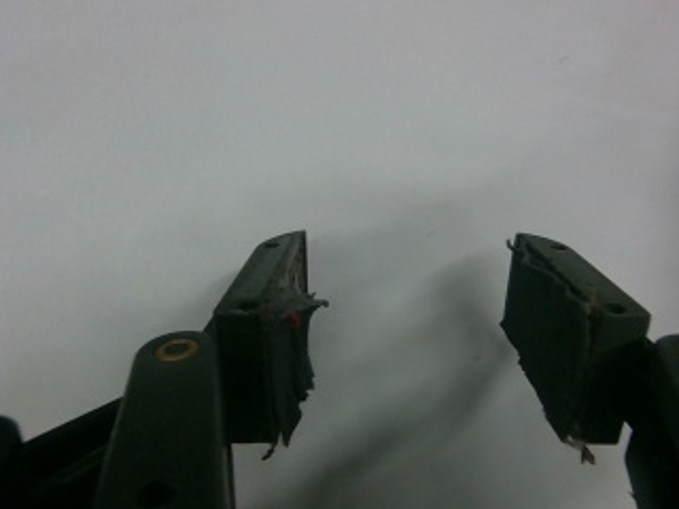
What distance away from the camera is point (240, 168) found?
153mm

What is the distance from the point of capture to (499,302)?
0.139m

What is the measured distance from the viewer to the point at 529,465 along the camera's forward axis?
0.123 metres

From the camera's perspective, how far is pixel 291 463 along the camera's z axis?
12.4 cm

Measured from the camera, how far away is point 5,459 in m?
0.057

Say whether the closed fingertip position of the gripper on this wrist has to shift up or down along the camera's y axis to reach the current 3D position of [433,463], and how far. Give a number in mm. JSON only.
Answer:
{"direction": "down", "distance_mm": 49}

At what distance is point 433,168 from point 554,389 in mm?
90

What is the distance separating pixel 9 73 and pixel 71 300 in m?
0.091

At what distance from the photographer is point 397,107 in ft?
0.532

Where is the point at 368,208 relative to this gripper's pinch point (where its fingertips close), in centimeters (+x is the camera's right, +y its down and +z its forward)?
(-0.7, -2.2, 3.6)

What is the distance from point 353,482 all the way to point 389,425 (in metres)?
0.017

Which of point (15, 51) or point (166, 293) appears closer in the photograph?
point (166, 293)

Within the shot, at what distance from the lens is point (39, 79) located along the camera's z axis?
0.548 ft

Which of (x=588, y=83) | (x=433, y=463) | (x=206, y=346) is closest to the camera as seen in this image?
(x=206, y=346)

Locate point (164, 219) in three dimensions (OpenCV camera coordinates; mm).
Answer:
(-54, -11, 147)

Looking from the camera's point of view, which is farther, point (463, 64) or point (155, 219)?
point (463, 64)

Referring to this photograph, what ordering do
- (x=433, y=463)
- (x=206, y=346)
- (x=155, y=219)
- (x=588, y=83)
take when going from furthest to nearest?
(x=588, y=83) > (x=155, y=219) > (x=433, y=463) > (x=206, y=346)

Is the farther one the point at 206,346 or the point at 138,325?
the point at 138,325

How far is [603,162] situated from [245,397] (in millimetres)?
145

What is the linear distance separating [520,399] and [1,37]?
0.218 meters

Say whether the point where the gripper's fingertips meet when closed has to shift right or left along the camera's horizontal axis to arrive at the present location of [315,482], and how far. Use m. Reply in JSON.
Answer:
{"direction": "left", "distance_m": 0.023}

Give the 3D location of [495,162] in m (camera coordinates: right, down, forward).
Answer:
(0.054, -0.032, 0.155)

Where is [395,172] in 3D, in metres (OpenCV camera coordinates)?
(0.019, -0.027, 0.153)

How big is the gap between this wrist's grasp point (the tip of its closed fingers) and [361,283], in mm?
29

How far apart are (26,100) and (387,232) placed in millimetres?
132

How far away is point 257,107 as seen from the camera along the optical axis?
162mm

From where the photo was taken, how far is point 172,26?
0.576 ft
